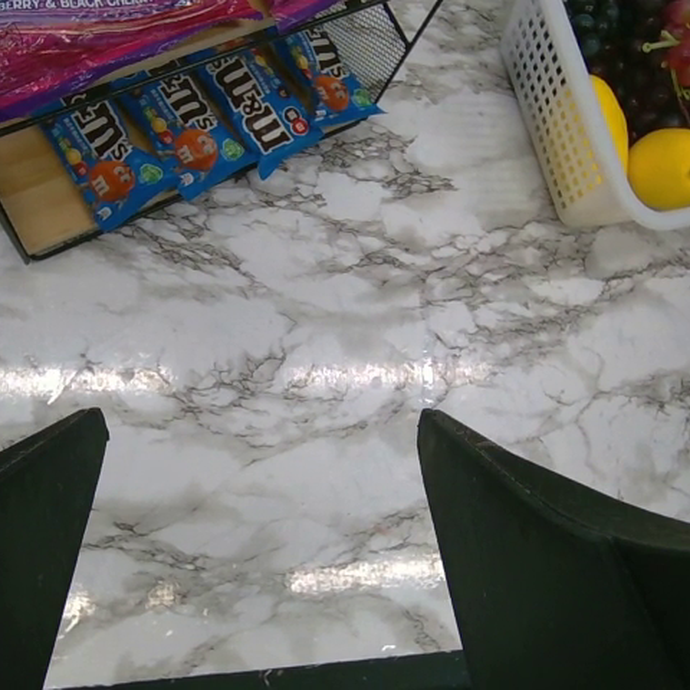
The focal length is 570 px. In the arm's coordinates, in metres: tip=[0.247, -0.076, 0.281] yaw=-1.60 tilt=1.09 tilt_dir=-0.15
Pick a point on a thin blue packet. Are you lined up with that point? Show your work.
Thin blue packet: pixel (309, 51)
Where the gripper would land if it went straight down: (188, 449)
Error right in the image ≈ 0.077 m
Error up in the image ≈ 0.299 m
Image right, in the arm's axes = (cos(yaw), sin(yaw)) = (cos(-1.60), sin(-1.60)) = (-0.029, -1.000)
Image up, in the arm's axes = (-sin(yaw), cos(yaw)) = (1.000, -0.029)
Move = error right × image right + error up × image up = 0.077 × (-0.029, -1.000) + 0.299 × (1.000, -0.029) = (0.297, -0.086) m
New position = tip + move = (0.247, -0.076) + (0.297, -0.086) = (0.544, -0.162) m
Distance to move = √(0.297² + (-0.086)²) = 0.309 m
Lined up (within 0.02 m)? 0.309 ≥ 0.02, so no
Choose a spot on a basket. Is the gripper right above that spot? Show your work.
Basket: pixel (561, 111)
Where the gripper would land if it went straight down: (188, 449)
Error right in the image ≈ 0.286 m
Error up in the image ≈ 0.270 m
Image right, in the arm's axes = (cos(yaw), sin(yaw)) = (cos(-1.60), sin(-1.60)) = (-0.029, -1.000)
Image up, in the arm's axes = (-sin(yaw), cos(yaw)) = (1.000, -0.029)
Move = error right × image right + error up × image up = 0.286 × (-0.029, -1.000) + 0.270 × (1.000, -0.029) = (0.262, -0.294) m
New position = tip + move = (0.247, -0.076) + (0.262, -0.294) = (0.509, -0.370) m
Distance to move = √(0.262² + (-0.294)²) = 0.394 m
Lined up (within 0.02 m)? 0.394 ≥ 0.02, so no
